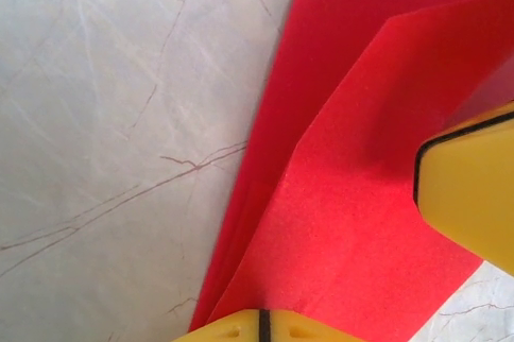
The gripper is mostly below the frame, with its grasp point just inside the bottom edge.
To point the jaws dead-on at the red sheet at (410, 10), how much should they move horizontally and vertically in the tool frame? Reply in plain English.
36 millimeters right and 64 millimeters up, then it's aligned.
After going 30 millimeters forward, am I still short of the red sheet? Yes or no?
Yes
